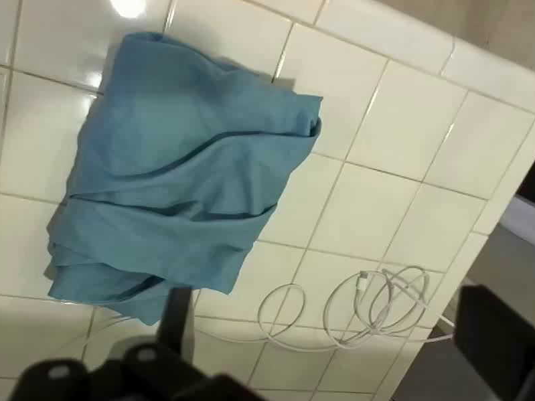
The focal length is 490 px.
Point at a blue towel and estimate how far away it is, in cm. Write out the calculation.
Position in the image: (197, 136)
Edges: (77, 154), (263, 227)
Apparent size = √((263 − 77)² + (227 − 154)²) = 200 px
True size ≈ 18.2 cm
Depth = focal length × true size ÷ apparent size = 490 × 18.2 ÷ 200 = 44.6 cm
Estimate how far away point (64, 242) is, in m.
0.447
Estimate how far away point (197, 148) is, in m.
0.427
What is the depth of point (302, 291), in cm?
62.4
